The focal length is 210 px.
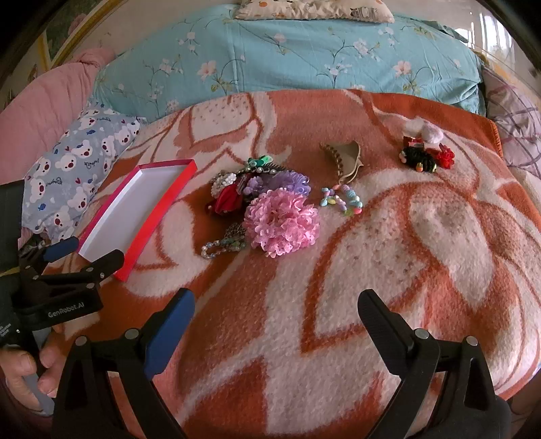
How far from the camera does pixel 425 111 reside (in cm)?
39.9

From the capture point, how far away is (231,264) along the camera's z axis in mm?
272

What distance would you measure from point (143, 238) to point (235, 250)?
0.551 ft

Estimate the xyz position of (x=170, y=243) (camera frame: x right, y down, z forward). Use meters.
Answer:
(-0.170, 0.019, 0.310)

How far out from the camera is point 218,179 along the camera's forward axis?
0.374 m

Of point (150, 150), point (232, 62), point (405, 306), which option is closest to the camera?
point (405, 306)

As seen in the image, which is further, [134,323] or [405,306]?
[134,323]

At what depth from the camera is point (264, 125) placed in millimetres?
481

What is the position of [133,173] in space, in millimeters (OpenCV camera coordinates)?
(-379, -154, 449)

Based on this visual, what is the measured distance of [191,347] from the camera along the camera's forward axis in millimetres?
191

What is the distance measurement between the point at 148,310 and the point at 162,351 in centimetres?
21.4

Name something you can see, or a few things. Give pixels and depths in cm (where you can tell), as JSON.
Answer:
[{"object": "black-red hair clip", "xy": [426, 159], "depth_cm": 27.4}, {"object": "pastel bead bracelet", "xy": [341, 199]}]

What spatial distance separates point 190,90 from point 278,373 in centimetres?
72.1

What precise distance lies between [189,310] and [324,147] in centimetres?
35.5

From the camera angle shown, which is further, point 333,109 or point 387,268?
point 333,109

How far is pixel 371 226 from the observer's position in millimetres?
244

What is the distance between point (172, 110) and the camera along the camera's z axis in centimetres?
56.0

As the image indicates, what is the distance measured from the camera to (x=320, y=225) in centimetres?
26.6
